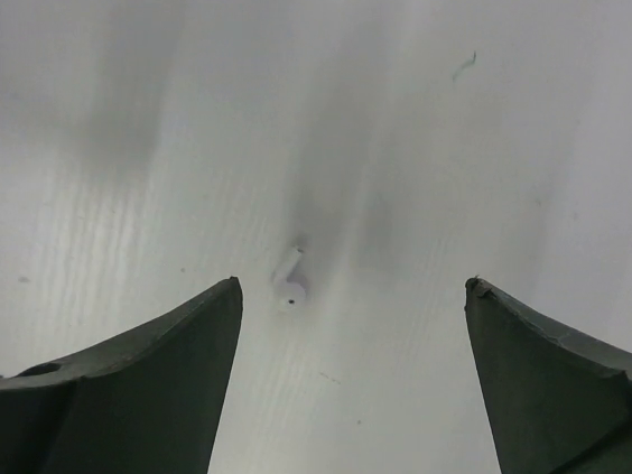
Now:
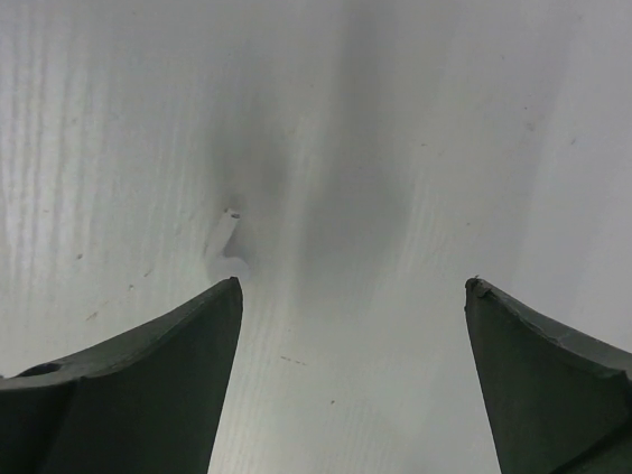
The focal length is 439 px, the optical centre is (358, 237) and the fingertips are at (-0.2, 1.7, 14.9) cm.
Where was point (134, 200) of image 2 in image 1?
[229, 232]
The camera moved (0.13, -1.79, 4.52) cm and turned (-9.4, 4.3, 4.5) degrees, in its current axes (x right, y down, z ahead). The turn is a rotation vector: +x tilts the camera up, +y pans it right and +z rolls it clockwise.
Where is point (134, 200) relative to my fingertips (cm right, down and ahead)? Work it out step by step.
In image 1: (229, 232)
Lens distortion: small
Corrected for the turn = (229, 232) rotated by (9.4, -4.3, -4.5) degrees = (187, 170)
Parallax in x = 187 - 134 = 53 px
Pixels from centre = 187 - 358 = -171 px
Depth = (focal length * move right - pixels from centre * move ahead) / parallax = (439 * 0.13 - (-171) * 4.52) / 53 = (57.07 - (-772.92)) / 53 = 829.99 / 53 = 15.7 cm
Right of the camera = (x - centre x) * depth / focal length = (134 - 358) * 15.7 / 439 = -8.0 cm
Down from the camera = (y - centre y) * depth / focal length = (200 - 237) * 15.7 / 439 = -1.3 cm
From the fingertips = (right, down, depth) - fingertips = (-8.0, -1.3, 15.7) - (-0.2, 1.7, 14.9) = (-7.8, -3.0, 0.8) cm
Between the fingers? no
